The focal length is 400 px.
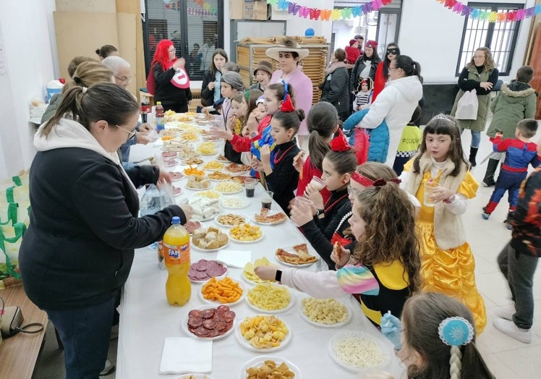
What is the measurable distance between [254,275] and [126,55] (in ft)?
21.5

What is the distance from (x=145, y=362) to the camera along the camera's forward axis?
150 cm

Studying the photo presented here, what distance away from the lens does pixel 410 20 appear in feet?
31.4

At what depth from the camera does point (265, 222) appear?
2.62m

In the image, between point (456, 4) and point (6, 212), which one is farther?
point (456, 4)

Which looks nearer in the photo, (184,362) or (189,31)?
(184,362)

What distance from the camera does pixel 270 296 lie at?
1.83 metres

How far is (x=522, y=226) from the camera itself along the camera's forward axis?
93.4 inches

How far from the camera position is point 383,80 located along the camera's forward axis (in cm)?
548

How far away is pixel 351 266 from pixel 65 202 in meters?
1.18

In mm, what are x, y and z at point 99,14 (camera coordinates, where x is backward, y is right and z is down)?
(-6758, -2884, -2957)

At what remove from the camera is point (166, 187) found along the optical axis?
8.30 feet

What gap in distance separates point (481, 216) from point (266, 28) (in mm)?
5827

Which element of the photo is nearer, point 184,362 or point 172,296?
point 184,362

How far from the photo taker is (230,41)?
8.99 m

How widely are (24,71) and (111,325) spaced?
3853mm

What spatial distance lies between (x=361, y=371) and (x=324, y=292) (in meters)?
0.38

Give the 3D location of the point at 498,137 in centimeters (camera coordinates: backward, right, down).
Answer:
(-523, 298, -67)

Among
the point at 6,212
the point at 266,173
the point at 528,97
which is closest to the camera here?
the point at 6,212

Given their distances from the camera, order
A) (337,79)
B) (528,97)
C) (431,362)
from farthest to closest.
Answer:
(337,79)
(528,97)
(431,362)

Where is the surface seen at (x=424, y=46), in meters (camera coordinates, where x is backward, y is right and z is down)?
(-9.86, 3.80, -3.51)

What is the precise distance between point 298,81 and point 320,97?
143 inches

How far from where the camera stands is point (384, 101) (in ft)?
13.9
